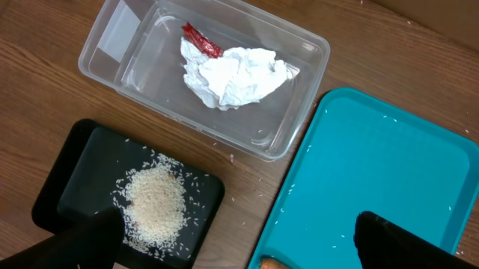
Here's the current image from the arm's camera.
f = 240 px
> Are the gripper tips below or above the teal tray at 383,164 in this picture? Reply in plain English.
In the picture, the gripper tips are below the teal tray at 383,164.
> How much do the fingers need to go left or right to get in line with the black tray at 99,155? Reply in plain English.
Maybe 247 mm to the left.
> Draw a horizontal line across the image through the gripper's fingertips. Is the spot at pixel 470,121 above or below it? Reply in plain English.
In the image, the spot at pixel 470,121 is above the gripper's fingertips.
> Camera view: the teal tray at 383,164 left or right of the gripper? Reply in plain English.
Right, as far as I can tell.
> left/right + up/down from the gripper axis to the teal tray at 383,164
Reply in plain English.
You'd move 250 mm to the right and 159 mm down.
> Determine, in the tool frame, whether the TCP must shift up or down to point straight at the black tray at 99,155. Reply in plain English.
Go down.
